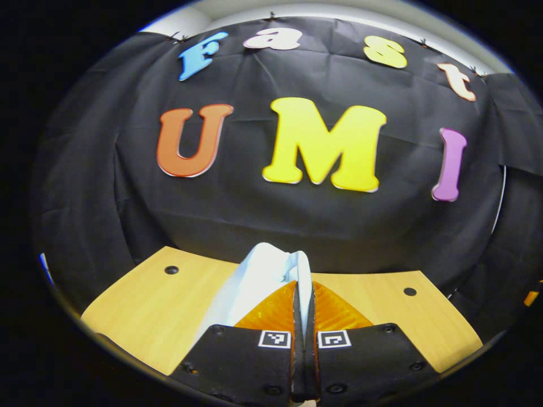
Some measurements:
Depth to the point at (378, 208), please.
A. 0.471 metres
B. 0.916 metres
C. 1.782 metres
A

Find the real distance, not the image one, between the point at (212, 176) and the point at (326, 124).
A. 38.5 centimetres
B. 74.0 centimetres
A

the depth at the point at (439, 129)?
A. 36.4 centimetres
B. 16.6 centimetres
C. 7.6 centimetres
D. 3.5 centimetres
A

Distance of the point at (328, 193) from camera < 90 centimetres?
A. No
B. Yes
B

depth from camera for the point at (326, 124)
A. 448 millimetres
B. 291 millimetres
A

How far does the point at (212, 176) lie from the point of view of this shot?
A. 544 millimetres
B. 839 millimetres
A

